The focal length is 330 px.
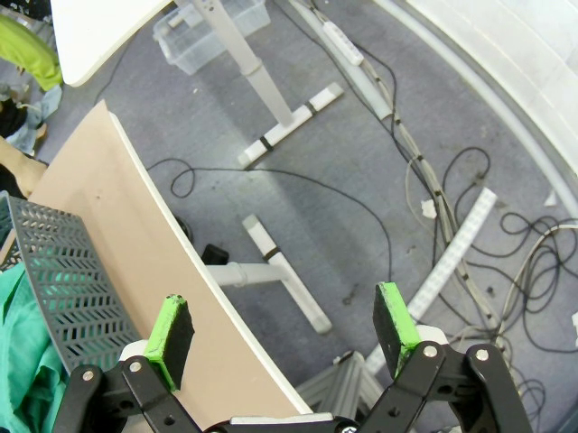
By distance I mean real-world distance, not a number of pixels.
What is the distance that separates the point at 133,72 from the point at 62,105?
0.671 meters

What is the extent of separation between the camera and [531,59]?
2.448ft

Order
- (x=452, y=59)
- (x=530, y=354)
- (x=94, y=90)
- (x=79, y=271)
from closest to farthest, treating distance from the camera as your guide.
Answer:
(x=79, y=271) < (x=530, y=354) < (x=452, y=59) < (x=94, y=90)

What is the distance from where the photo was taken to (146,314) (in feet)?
1.122

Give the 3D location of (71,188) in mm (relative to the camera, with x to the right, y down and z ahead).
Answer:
(-314, -51, 401)

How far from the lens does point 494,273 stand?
1000mm

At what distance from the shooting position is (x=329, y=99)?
3.995ft

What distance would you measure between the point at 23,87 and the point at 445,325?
3289 millimetres

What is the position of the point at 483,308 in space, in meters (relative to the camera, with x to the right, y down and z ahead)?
(0.688, 0.300, 0.995)

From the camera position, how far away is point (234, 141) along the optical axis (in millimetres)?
1333

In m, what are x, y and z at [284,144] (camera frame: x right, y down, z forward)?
(-0.017, -0.313, 1.270)

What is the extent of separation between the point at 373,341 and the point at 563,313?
769mm

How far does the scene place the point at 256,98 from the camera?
4.372 feet

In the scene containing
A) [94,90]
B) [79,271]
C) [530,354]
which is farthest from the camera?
[94,90]

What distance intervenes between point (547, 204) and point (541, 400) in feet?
2.546

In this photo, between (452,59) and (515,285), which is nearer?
(515,285)

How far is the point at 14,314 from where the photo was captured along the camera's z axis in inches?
9.51

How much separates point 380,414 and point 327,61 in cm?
141.6

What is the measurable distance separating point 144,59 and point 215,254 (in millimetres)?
1215

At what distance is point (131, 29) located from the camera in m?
0.430

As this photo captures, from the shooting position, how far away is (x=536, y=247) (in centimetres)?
96.1

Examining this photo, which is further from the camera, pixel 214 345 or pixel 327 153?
pixel 327 153

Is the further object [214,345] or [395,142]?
[395,142]
